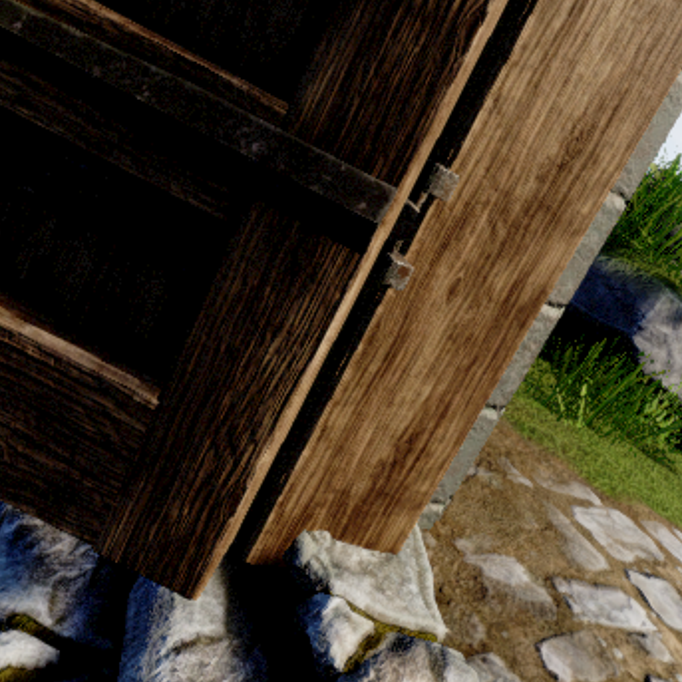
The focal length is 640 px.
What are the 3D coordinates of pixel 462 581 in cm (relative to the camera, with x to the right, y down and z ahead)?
(37, 70, 192)

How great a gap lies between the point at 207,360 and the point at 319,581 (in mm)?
667

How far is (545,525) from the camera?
7.62ft

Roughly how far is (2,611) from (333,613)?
687mm

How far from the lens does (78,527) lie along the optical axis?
4.32ft

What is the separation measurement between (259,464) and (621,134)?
3.35 ft

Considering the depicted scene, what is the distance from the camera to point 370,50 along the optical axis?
0.95 meters

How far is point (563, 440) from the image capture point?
318 centimetres

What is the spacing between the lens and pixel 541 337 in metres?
1.81

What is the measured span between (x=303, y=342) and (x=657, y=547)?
219 cm

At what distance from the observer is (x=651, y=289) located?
4.34 m

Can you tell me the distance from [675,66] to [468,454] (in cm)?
121

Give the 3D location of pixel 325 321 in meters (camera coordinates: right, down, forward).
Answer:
(-0.02, -0.04, 1.10)

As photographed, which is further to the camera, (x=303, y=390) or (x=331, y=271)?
(x=303, y=390)

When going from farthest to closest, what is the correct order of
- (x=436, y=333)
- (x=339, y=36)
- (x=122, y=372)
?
(x=436, y=333) → (x=122, y=372) → (x=339, y=36)

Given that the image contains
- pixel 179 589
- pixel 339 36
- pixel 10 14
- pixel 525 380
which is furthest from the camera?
pixel 525 380

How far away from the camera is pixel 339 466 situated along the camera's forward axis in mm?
1534

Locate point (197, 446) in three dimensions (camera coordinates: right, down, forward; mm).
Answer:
(-253, 184, 1215)

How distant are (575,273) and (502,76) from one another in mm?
738

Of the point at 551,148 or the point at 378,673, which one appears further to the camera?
the point at 378,673

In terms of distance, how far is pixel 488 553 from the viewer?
205 centimetres

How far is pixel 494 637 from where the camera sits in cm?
178

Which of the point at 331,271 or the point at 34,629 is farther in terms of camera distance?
the point at 34,629
